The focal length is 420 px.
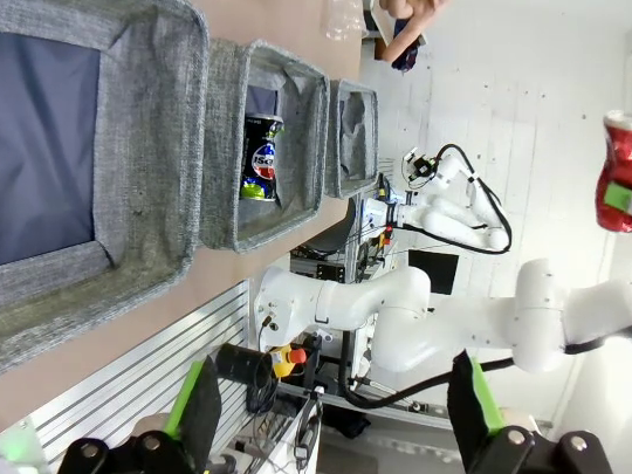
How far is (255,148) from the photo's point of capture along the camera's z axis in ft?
1.684

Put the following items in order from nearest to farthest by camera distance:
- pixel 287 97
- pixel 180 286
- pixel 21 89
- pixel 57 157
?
pixel 21 89 → pixel 57 157 → pixel 180 286 → pixel 287 97

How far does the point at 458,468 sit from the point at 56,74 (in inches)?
152.28

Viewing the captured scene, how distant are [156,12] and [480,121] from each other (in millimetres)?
3397

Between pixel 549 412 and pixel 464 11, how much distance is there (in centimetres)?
377.0

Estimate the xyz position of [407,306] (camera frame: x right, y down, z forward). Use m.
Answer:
(0.194, 0.144, 0.871)

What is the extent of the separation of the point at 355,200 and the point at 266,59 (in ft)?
5.056

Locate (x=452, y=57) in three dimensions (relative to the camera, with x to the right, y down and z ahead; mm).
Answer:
(1140, -1507, 3219)

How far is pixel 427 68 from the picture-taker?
3305 millimetres

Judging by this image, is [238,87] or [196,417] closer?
[196,417]

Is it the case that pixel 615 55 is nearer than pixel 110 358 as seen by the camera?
No

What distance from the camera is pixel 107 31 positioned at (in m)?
0.286

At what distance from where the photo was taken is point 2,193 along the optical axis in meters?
0.233

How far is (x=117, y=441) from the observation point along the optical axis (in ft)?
1.853

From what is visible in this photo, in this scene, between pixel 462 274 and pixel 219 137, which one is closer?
pixel 219 137

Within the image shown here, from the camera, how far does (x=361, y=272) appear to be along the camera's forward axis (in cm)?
222.4

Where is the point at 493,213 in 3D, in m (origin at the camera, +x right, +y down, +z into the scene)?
(0.858, -0.119, 1.933)

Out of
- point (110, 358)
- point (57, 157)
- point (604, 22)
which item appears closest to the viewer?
point (57, 157)

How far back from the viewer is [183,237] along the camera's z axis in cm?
33.5

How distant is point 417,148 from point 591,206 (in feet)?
5.219

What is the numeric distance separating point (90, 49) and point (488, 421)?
1.149 feet

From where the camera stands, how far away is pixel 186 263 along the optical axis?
0.333 metres

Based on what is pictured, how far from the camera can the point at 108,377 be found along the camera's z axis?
0.547 meters
